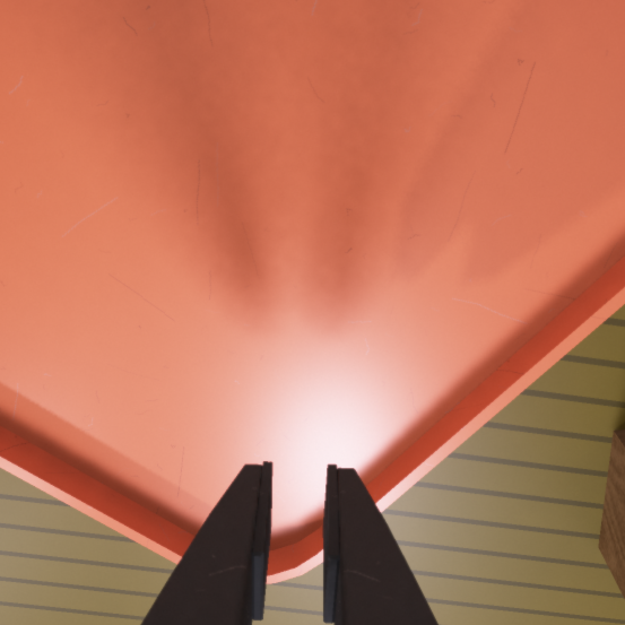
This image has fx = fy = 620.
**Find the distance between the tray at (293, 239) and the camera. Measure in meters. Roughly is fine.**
0.13 m

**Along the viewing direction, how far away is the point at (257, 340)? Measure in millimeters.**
137 mm

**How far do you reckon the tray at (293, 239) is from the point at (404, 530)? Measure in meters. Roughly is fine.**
0.09 m

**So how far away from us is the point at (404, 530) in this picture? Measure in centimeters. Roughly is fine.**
17 cm

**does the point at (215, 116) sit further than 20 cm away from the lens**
no

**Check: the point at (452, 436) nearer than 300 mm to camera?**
yes

